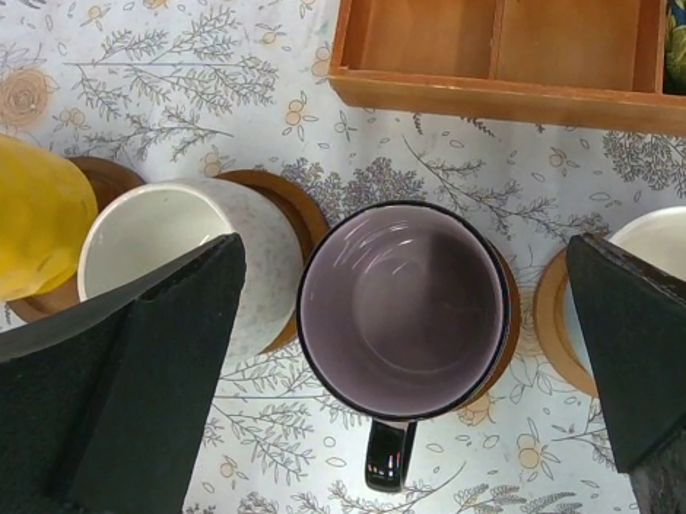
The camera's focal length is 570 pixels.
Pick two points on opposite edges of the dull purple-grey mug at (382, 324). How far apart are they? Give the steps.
True span ≈ 8.7 cm
Endpoints: (309, 261), (472, 401)
Span in the image = √((472 - 309)² + (401 - 261)²) = 215 px
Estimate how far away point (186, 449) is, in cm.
11.1
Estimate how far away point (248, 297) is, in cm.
25.0
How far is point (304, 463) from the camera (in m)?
0.317
